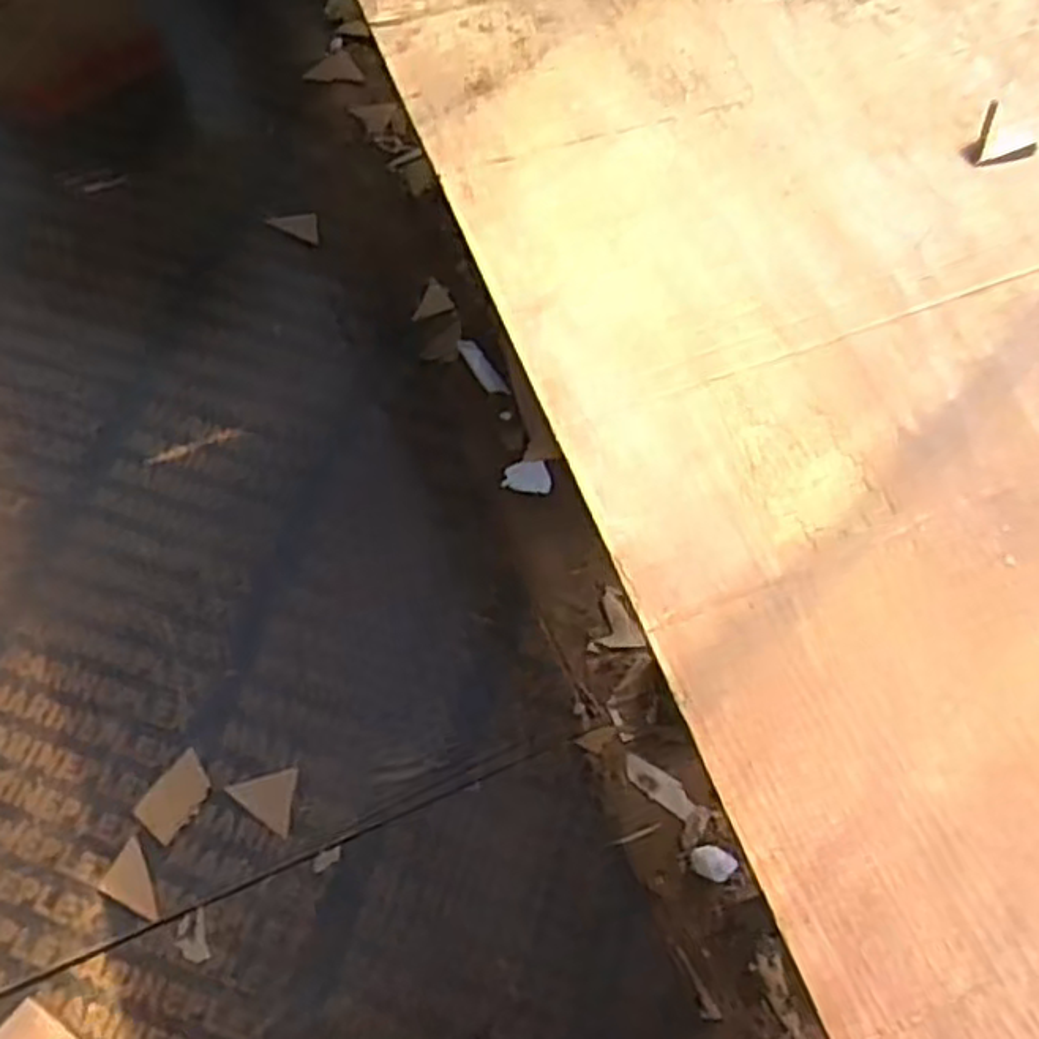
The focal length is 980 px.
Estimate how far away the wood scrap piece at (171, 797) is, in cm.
127.9
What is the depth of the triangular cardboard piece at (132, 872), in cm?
124.1
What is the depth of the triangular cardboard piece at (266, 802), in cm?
127.4
